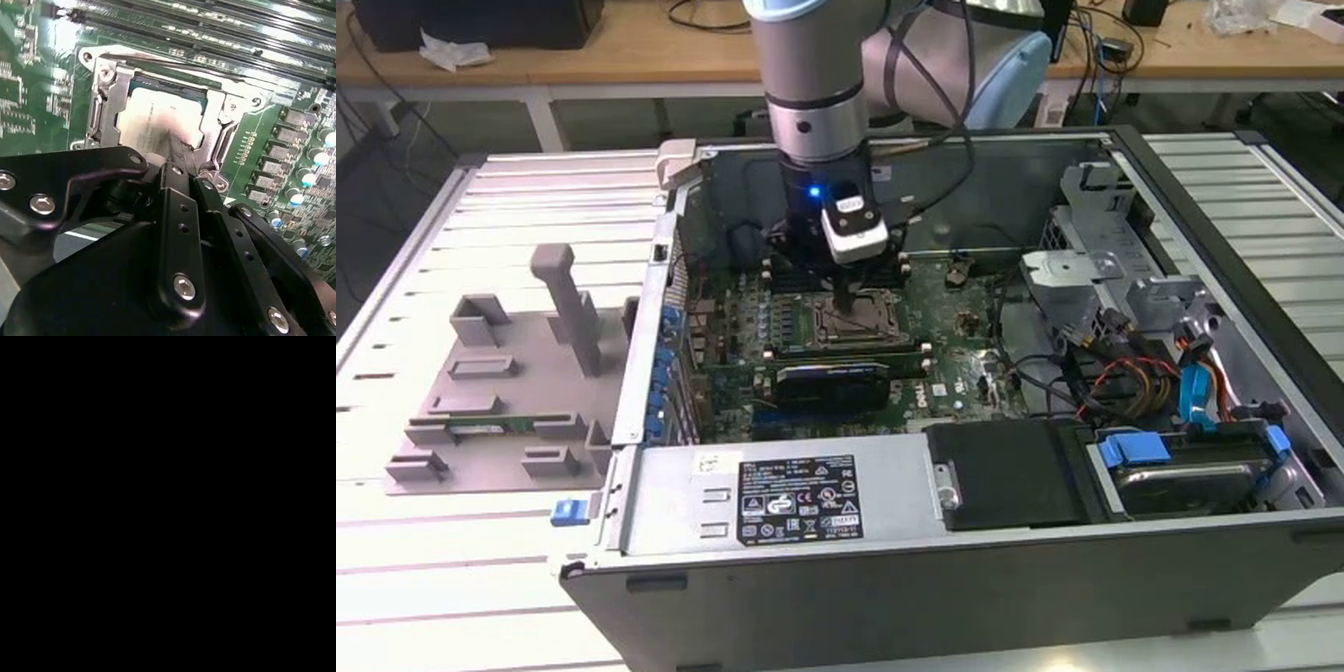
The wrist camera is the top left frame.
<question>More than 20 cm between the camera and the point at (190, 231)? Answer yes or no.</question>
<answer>No.</answer>
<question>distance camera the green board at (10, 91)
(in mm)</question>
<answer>160 mm.</answer>
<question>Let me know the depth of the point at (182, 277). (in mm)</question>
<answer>68 mm.</answer>
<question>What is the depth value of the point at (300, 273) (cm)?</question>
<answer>9.8 cm.</answer>
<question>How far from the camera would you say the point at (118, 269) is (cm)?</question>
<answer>7.0 cm.</answer>
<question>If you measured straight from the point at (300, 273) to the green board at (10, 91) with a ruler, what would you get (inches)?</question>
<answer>6.8 in.</answer>
